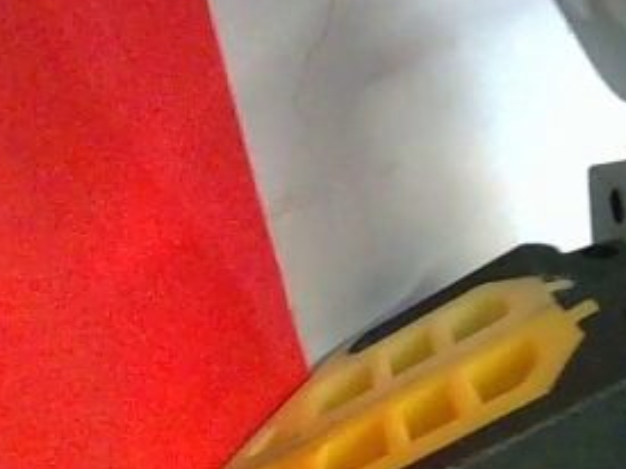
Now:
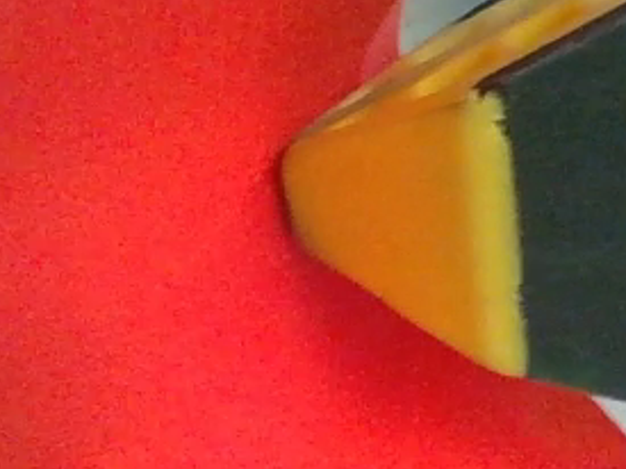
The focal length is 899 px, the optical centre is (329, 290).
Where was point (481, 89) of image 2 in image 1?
out of view
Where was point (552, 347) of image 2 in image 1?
out of view
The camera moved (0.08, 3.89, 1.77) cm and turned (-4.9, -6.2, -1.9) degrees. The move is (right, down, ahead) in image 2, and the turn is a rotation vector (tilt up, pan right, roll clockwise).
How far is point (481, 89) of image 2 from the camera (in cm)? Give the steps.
Match in image 1: out of view, so can't triangulate
Estimated depth: about 9.6 cm
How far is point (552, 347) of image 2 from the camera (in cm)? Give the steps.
Match in image 1: out of view, so can't triangulate
Estimated depth: about 10.7 cm
